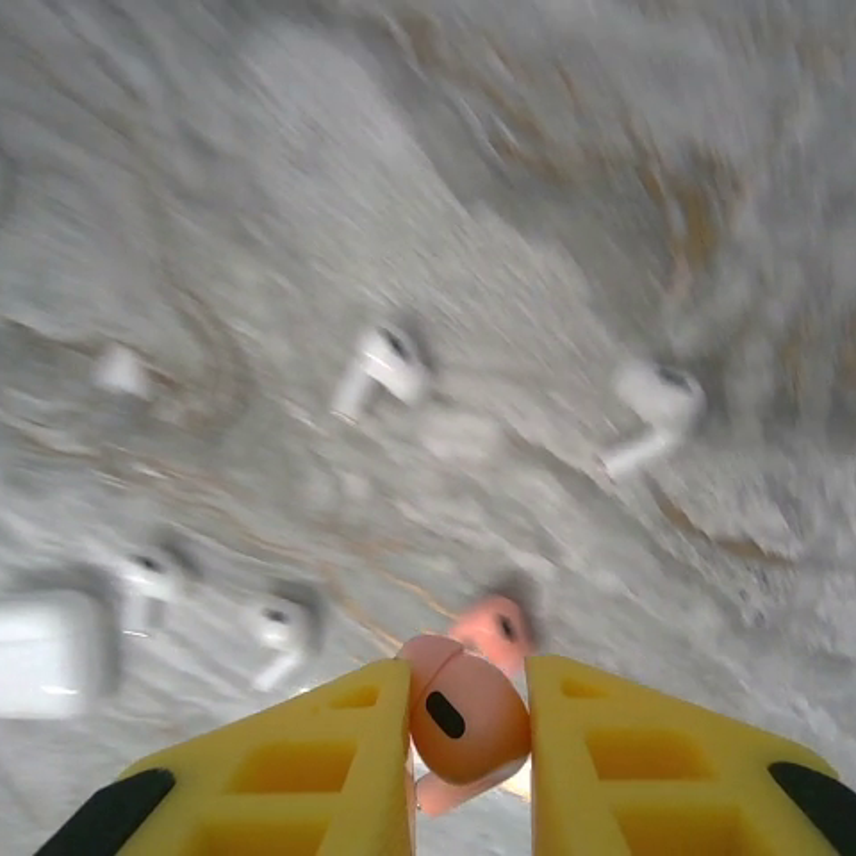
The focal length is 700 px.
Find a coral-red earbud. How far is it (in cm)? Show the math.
Pixel: (469, 719)
Edge pixels: (456, 640), (479, 790)
Span in pixels = √((479 − 456)² + (790 − 640)²) = 152 px
True span ≈ 2.0 cm
Distance from the camera = focal length × true span / span in pixels = 700 × 2.0 / 152 = 9.2 cm
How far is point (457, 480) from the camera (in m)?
0.202
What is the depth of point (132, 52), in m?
0.250
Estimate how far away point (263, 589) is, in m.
0.226
